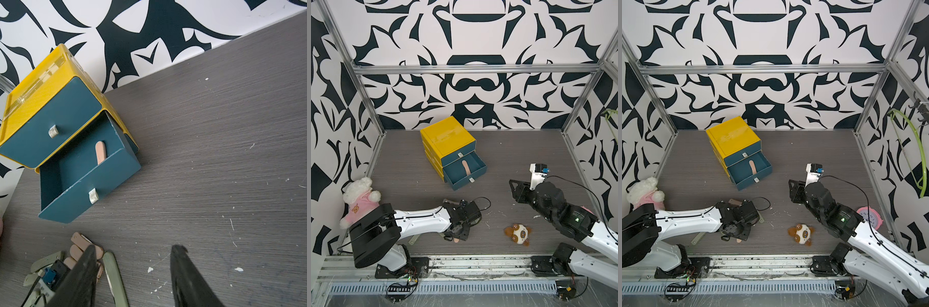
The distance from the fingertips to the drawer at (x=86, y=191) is 218mm.
